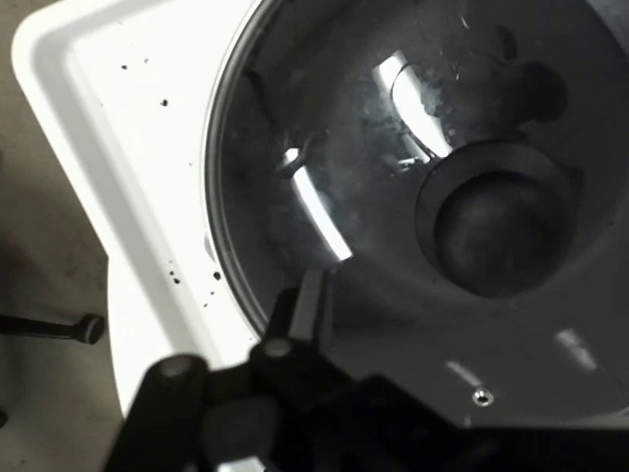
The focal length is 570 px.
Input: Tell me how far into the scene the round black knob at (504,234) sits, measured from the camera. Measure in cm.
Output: 17.2 centimetres
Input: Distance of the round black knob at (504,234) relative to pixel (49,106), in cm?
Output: 31.4 centimetres
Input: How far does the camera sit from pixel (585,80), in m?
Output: 0.299 metres
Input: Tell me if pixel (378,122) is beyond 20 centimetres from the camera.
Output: yes
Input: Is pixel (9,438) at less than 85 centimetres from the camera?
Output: no
